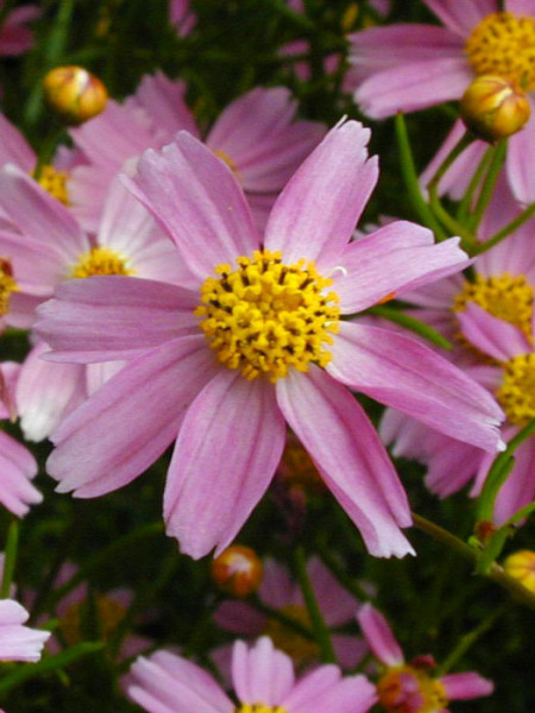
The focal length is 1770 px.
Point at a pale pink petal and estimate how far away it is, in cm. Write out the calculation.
Location: (209, 467)
Endpoints: (190, 555), (257, 379)
Size in pixels = √((257 - 190)² + (555 - 379)²) = 188 px
Physical size ≈ 1.2 cm
Distance from the camera = focal length · physical size / size in pixels = 1770 · 1.2 / 188 = 11.3 cm
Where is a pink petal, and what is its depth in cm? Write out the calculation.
Location: (348, 458)
Endpoints: (296, 372), (406, 553)
Size in pixels = √((406 - 296)² + (553 - 372)²) = 212 px
Physical size ≈ 1.3 cm
Distance from the camera = focal length · physical size / size in pixels = 1770 · 1.3 / 212 = 10.9 cm
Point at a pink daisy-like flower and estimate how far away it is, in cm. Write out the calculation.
Location: (258, 349)
Endpoints: (48, 464), (461, 253)
Size in pixels = √((461 - 48)² + (464 - 253)²) = 464 px
Physical size ≈ 3.0 cm
Distance from the camera = focal length · physical size / size in pixels = 1770 · 3.0 / 464 = 11.4 cm
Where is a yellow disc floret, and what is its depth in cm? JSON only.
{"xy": [269, 315], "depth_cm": 11.9}
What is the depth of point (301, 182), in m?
0.116
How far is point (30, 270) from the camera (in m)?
0.135
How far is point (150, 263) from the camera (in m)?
0.142
